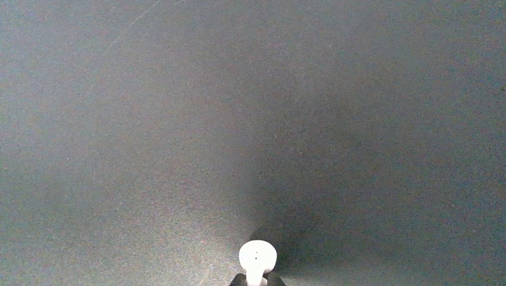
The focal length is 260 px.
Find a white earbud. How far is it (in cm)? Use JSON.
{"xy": [257, 252], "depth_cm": 11.0}
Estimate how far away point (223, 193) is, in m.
0.123
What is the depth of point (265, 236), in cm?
11.7
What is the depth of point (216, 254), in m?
0.122
